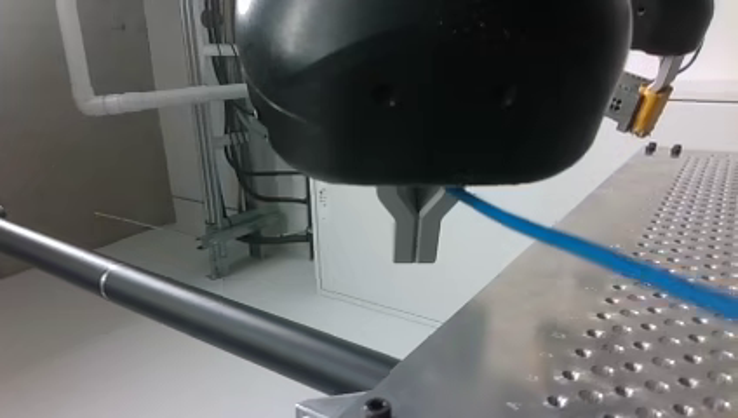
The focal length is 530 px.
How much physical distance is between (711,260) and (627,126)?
0.098 m

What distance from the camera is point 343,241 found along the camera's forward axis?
1683 mm

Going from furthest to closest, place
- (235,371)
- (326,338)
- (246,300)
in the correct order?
(246,300) → (235,371) → (326,338)

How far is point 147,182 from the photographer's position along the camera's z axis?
7.945ft

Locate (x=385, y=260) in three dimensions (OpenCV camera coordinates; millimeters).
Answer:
(32, 106, 1612)

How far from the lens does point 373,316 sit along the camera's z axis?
166.2 centimetres

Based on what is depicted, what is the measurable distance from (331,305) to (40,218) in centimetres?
126.6

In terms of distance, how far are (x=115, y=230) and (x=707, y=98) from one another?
2.239 metres

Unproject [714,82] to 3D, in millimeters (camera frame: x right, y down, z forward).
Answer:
(724, -305, 1131)

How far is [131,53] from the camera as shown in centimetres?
227.7

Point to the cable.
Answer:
(557, 239)

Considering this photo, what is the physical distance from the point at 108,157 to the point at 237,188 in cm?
66.4

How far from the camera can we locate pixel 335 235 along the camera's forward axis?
1699 mm

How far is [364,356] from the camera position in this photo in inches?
10.86

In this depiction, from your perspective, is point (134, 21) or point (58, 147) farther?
point (134, 21)

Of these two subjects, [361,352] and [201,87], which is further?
[201,87]

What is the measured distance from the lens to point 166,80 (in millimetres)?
2327

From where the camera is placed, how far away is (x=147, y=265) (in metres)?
2.089
